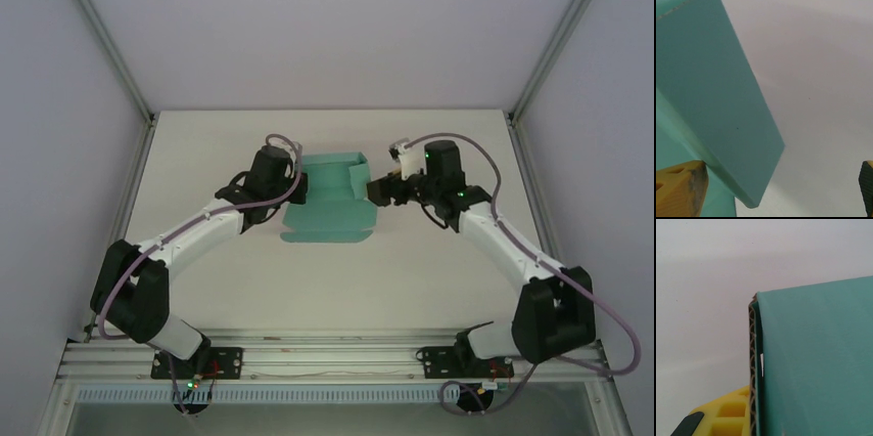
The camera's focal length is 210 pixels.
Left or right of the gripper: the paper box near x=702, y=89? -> left
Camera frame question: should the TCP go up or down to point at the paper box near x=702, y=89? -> up
